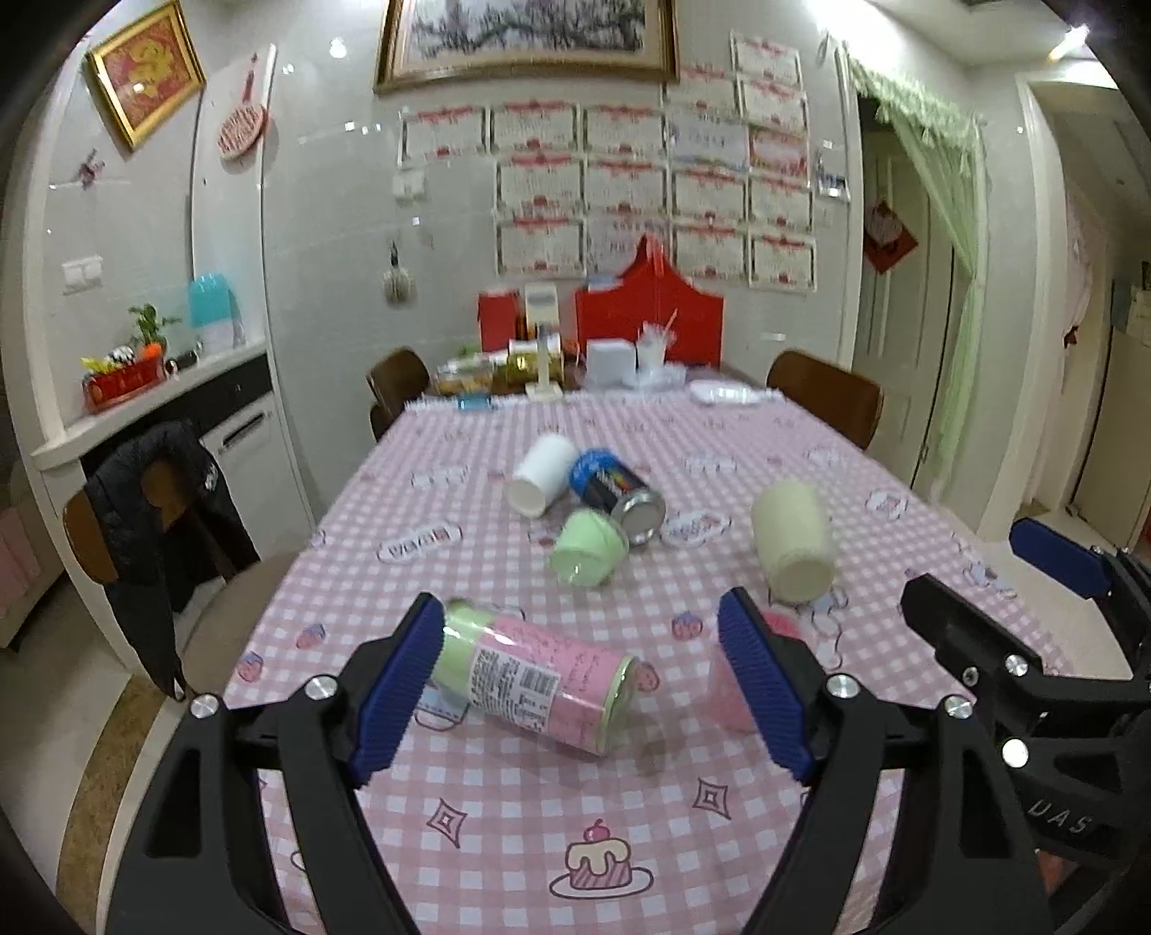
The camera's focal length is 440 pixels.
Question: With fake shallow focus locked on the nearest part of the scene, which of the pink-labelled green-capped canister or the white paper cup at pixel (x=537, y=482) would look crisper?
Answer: the pink-labelled green-capped canister

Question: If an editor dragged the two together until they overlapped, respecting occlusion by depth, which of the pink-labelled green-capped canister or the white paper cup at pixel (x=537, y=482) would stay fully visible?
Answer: the pink-labelled green-capped canister

